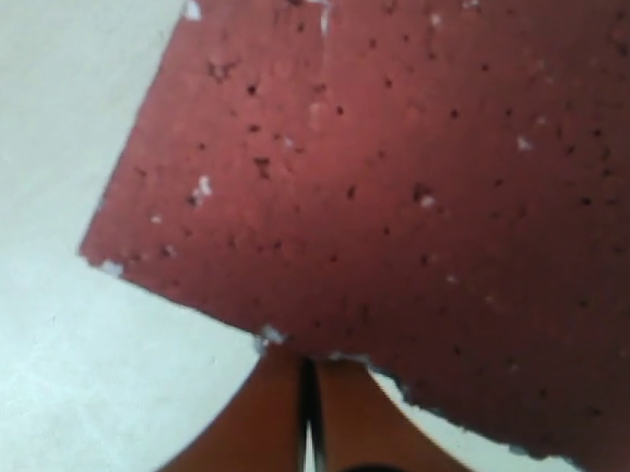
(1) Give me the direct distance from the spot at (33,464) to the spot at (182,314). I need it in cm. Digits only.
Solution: 8.7
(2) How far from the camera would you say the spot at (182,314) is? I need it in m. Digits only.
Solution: 0.213
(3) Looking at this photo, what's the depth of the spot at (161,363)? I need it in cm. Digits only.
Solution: 21.5
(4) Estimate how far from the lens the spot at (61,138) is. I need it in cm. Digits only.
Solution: 19.7
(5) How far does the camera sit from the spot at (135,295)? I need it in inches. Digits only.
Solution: 8.3
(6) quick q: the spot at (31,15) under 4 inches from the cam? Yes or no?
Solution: no
